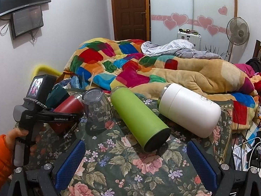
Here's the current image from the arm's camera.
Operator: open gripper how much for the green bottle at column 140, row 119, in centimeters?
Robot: 6.1
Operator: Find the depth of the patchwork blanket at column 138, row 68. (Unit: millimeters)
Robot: 675
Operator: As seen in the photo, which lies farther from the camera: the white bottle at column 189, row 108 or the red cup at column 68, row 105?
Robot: red cup
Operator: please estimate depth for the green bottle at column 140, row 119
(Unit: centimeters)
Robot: 23.5
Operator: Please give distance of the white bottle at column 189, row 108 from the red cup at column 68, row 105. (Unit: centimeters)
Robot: 29.4
